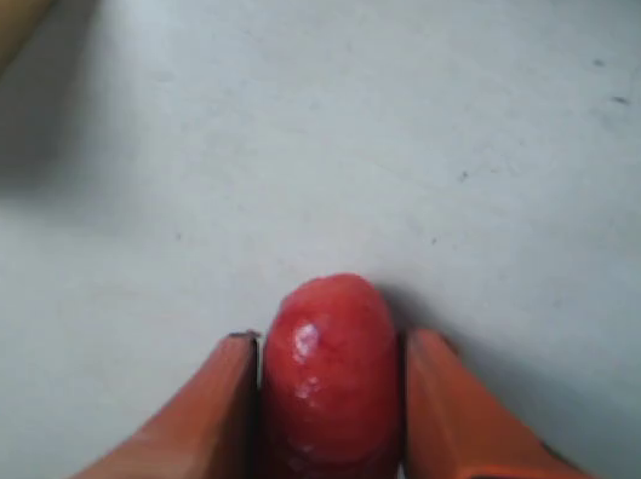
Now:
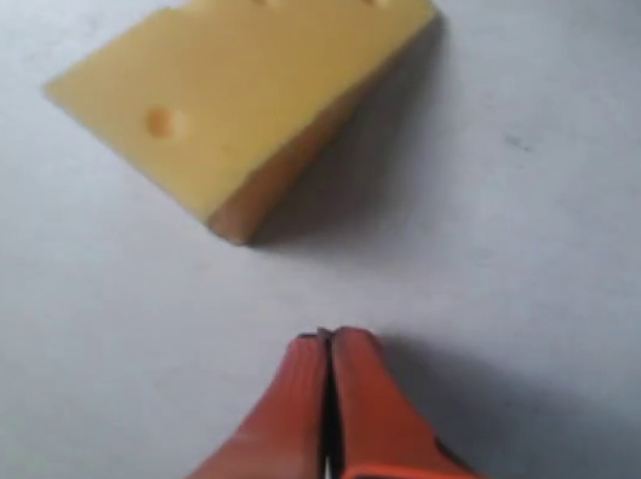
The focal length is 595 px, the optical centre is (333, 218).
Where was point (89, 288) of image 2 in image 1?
out of view
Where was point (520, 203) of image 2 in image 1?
[210, 23]
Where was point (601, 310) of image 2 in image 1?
[282, 145]
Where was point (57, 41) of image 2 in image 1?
out of view
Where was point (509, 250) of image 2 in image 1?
[197, 74]
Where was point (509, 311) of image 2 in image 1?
[195, 139]
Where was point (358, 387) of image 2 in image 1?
on the gripper
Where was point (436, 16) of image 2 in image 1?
out of view
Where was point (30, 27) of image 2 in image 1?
out of view
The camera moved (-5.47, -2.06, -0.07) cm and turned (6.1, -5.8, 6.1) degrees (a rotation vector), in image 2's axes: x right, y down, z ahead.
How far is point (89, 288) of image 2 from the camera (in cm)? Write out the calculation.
In image 1: out of view, so can't triangulate
Estimated depth ≈ 14.5 cm
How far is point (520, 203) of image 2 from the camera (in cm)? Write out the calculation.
In image 1: (210, 23)
Lens distortion: small
With the camera's turn undone = (210, 23) rotated by (-6.1, 5.8, -6.1) degrees = (258, 104)
Parallax in x = 258 - 520 = -262 px
Pixels from centre = 258 - 333 = -75 px
Depth = (focal length × move right - pixels from centre × move ahead) / parallax = (595 × (-5.47) - (-75) × (-0.07)) / (-262) = (-3254.65 - 5.25) / (-262) = -3259.9 / (-262) = 12.4 cm
